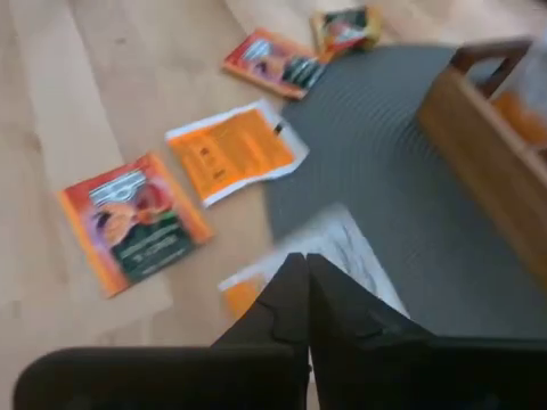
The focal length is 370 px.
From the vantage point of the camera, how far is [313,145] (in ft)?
0.877

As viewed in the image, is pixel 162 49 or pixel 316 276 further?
pixel 162 49

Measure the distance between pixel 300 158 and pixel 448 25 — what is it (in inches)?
10.43

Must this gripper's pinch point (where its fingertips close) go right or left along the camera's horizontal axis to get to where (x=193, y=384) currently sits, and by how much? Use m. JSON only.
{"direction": "left", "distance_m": 0.017}

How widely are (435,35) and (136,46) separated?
290mm

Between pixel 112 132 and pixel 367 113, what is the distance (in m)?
0.191

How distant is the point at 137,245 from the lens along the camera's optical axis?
20.5 centimetres

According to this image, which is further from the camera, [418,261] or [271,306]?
[418,261]

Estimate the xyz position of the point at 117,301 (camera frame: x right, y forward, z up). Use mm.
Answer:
(-80, 190, -50)

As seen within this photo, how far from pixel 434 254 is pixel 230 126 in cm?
15.9

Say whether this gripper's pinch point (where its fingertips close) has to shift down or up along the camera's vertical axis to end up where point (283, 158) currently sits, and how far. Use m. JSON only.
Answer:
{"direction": "up", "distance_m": 0.051}

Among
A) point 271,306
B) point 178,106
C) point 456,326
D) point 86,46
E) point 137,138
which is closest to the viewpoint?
point 271,306

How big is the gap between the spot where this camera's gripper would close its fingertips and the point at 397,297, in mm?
121

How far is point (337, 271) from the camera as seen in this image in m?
0.093

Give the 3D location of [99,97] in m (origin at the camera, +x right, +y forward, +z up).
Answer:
(-0.127, 0.269, 0.079)

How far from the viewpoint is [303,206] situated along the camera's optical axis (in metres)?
0.236

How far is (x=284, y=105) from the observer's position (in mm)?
287

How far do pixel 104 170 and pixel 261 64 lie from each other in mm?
153

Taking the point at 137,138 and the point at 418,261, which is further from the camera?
the point at 137,138

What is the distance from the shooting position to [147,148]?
0.247 meters

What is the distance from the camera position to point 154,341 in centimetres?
18.1

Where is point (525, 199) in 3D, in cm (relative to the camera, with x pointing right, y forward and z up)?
(15.1, 22.0, 0.3)

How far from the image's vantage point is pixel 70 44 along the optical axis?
29.7cm

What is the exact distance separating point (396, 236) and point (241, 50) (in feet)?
0.654

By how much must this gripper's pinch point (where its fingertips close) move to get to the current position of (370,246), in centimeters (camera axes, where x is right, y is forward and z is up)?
(5.0, 11.7, -0.6)

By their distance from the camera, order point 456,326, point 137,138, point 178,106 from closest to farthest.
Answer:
1. point 456,326
2. point 137,138
3. point 178,106

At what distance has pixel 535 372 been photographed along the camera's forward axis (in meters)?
0.035
